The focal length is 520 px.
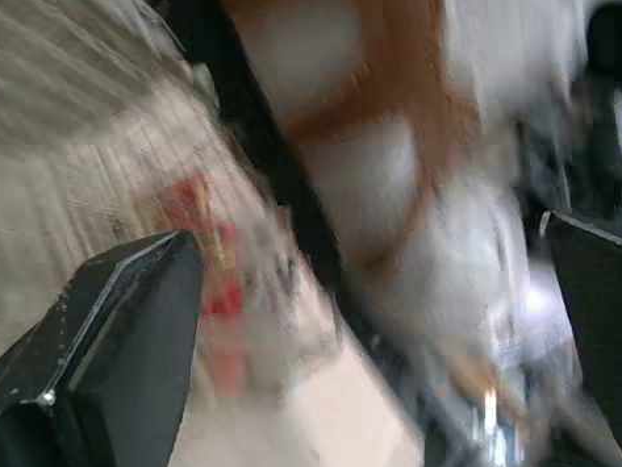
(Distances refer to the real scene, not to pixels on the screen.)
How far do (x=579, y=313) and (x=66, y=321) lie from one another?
0.082m

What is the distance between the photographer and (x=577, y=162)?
16.3cm

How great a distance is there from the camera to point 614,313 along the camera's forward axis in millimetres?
79

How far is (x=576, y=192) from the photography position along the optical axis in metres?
0.162

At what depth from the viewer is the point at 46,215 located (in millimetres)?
286

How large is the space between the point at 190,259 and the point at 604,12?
0.159 metres

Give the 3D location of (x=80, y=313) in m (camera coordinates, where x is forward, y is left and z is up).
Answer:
(0.067, 0.029, -0.010)

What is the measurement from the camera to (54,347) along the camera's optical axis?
63mm

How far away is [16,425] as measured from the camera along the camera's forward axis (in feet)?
0.190

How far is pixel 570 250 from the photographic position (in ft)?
0.308

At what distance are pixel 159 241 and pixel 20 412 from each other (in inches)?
1.46

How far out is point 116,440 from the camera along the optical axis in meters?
0.063

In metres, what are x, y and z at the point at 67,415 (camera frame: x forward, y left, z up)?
(0.059, 0.027, -0.020)

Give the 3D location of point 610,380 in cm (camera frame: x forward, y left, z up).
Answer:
(8.1, -4.7, -2.3)

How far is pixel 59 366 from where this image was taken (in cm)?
6.1
